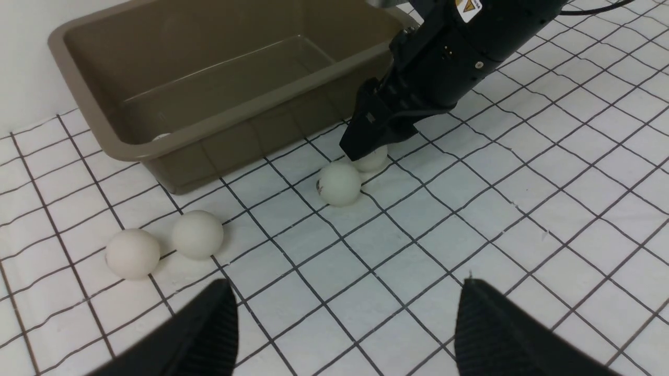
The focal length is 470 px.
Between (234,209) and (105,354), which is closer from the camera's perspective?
(105,354)

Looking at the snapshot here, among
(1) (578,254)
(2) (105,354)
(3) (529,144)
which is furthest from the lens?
(3) (529,144)

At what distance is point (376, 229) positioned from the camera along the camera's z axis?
0.406m

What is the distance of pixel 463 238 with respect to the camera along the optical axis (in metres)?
0.399

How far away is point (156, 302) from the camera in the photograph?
0.366 meters

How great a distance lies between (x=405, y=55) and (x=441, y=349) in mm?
211

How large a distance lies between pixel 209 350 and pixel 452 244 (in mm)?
324

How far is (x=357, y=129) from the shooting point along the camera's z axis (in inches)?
14.66

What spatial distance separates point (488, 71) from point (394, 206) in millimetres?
147

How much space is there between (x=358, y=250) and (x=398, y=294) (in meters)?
0.050

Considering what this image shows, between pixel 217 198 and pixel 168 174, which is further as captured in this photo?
pixel 217 198

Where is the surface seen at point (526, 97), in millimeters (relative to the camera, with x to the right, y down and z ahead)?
(206, -105, 516)

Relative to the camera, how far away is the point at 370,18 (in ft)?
1.553

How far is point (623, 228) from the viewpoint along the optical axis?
0.406 meters

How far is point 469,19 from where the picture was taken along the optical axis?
11.61 inches

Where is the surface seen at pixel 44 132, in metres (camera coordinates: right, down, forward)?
(-0.303, -0.064, 0.492)

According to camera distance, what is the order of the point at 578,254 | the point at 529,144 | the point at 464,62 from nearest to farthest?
the point at 464,62
the point at 578,254
the point at 529,144

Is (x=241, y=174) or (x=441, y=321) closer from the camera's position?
(x=441, y=321)

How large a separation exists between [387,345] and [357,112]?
0.580ft

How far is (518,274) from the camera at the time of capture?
0.377m

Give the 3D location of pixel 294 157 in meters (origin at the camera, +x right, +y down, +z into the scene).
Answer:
(-0.042, -0.036, 0.463)

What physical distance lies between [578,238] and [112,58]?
0.471 meters

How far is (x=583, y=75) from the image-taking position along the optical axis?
0.539 m
